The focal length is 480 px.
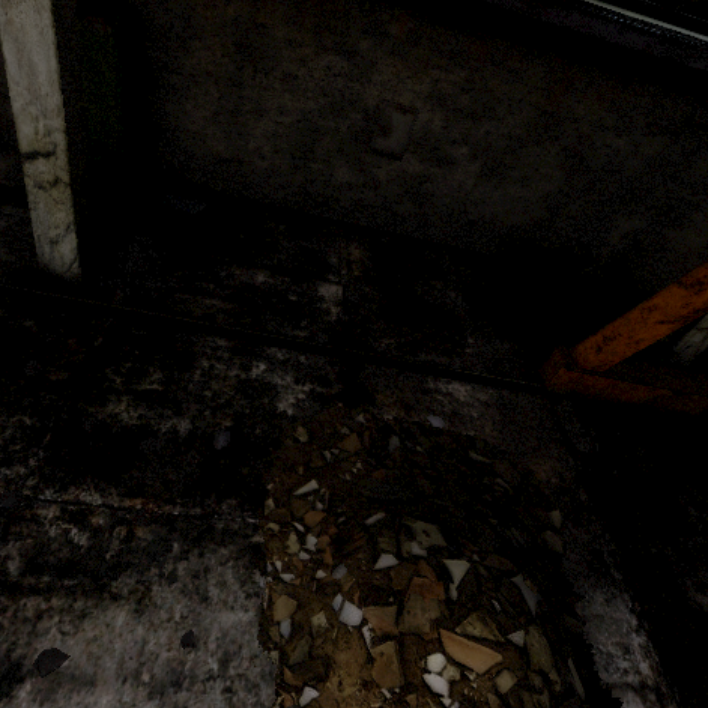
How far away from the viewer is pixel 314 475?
15.7 feet

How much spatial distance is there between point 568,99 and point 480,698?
7.50 meters

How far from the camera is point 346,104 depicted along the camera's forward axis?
6.99 meters

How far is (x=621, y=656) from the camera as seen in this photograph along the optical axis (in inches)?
177

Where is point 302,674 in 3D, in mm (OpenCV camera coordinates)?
(-381, 2270, 3661)

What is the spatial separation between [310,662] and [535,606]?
69.9 inches

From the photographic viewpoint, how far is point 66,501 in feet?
13.0

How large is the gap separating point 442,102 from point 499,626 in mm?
6657

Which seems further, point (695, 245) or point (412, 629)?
point (695, 245)

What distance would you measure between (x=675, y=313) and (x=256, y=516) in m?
4.69

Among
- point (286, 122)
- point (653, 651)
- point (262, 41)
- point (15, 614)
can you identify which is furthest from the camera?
point (286, 122)

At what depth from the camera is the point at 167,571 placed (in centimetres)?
385

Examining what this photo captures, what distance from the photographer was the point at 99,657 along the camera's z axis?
3.38 m

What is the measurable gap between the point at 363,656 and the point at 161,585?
1.58m

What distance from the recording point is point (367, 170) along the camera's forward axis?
776 cm

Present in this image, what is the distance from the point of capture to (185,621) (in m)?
3.67

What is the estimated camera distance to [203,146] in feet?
24.1

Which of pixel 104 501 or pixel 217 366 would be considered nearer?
pixel 104 501

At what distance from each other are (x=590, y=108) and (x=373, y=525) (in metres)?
6.87

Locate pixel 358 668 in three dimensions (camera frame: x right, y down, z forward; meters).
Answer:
(0.02, 2.13, 3.52)

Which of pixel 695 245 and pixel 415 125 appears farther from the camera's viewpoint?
pixel 695 245

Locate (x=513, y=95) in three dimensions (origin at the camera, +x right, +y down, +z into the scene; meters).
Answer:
(2.37, -3.90, 7.00)

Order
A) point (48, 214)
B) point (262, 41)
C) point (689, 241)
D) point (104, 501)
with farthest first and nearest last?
1. point (689, 241)
2. point (262, 41)
3. point (48, 214)
4. point (104, 501)
